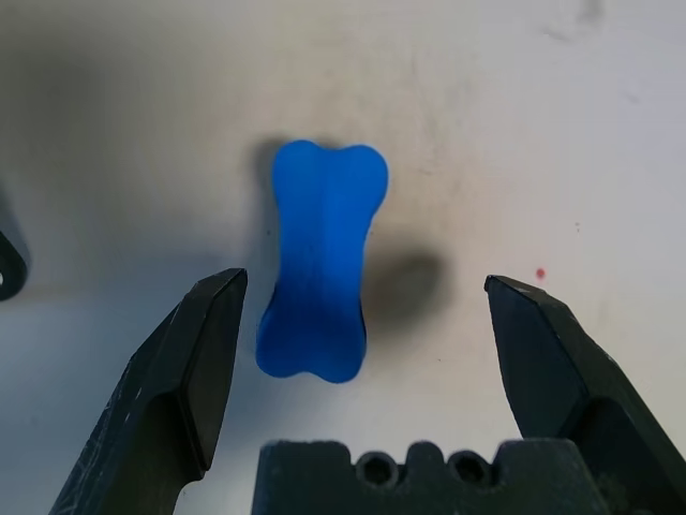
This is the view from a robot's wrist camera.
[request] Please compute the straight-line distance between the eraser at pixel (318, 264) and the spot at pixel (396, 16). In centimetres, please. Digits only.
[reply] 7.8
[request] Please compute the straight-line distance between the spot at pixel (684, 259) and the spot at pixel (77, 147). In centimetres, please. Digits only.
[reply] 19.3
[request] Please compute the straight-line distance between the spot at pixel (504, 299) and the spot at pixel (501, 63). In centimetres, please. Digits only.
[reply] 7.2
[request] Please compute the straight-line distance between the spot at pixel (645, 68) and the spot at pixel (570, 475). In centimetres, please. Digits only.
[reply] 13.0
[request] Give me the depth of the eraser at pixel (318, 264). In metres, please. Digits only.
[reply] 0.116
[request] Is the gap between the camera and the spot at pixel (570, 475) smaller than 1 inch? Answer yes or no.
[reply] No.
